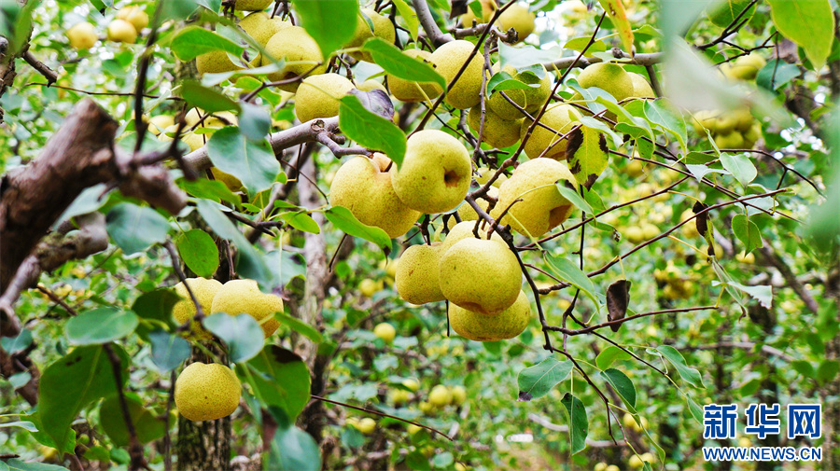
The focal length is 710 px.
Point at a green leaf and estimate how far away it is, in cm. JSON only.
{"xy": [76, 388], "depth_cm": 49.3}
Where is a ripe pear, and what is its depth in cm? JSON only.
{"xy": [371, 195], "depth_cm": 66.7}
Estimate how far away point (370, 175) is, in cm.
67.2
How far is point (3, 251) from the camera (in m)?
0.448
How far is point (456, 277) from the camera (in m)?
0.626
